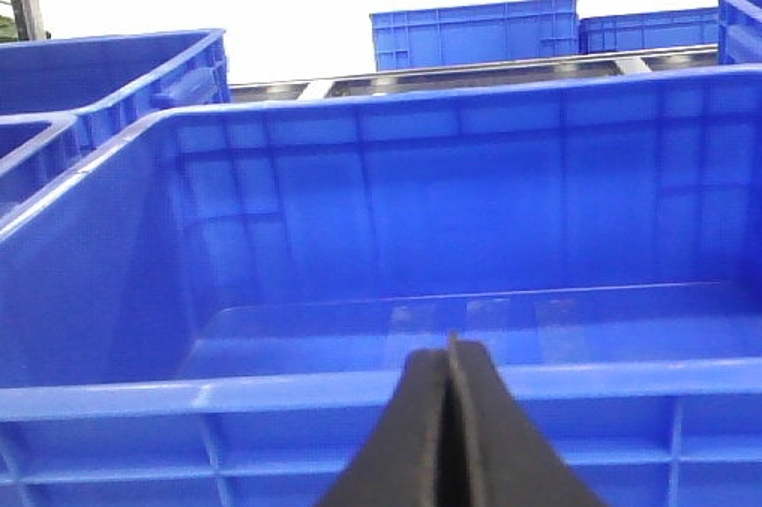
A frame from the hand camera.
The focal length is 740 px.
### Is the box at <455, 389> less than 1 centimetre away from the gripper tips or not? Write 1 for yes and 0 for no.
0

